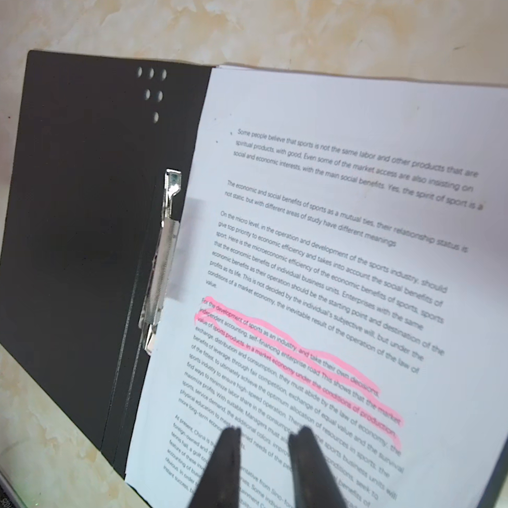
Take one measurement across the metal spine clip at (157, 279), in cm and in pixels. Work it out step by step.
Actual span ≈ 13.2 cm
Edge pixels: (146, 351), (176, 171)
Span in the image = √((176 − 146)² + (351 − 171)²) = 182 px
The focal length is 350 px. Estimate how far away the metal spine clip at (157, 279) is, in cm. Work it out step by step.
Depth = focal length × actual span ÷ span in the image = 350 × 13.2 ÷ 182 = 25.4 cm
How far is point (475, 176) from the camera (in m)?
0.157
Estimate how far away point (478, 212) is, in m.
0.156
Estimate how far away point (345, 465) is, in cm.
18.6
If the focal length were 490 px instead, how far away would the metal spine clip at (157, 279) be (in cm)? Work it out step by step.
Depth = focal length × actual span ÷ span in the image = 490 × 13.2 ÷ 182 = 35.5 cm
